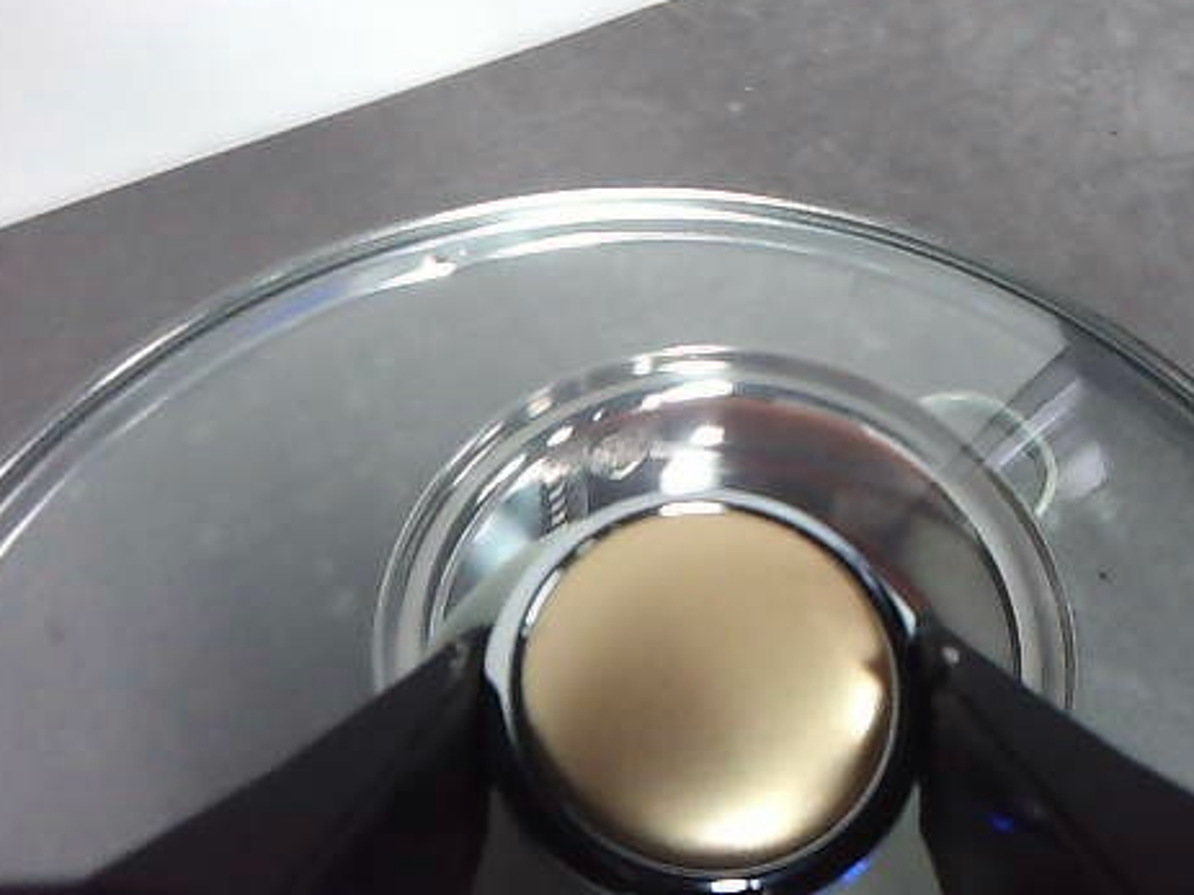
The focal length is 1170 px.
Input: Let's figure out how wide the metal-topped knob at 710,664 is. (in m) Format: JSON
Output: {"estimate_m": 0.03}
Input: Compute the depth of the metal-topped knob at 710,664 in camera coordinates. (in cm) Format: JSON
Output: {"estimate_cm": 11}
